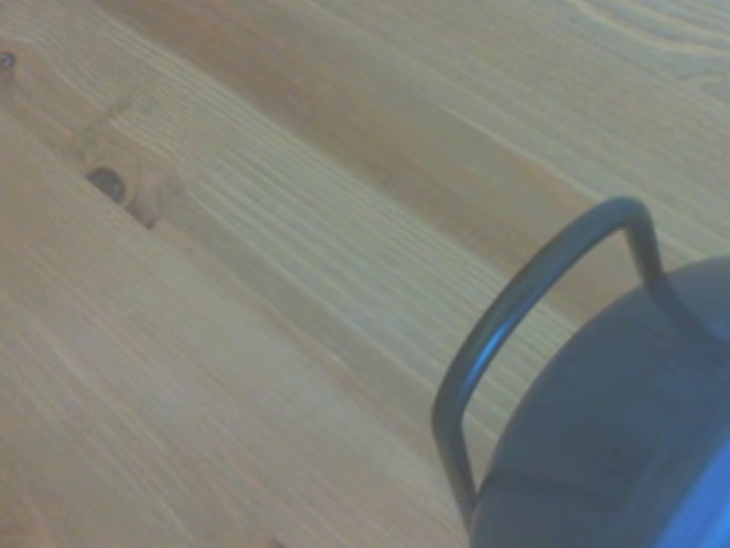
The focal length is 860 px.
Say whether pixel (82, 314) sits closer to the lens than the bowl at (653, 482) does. nope
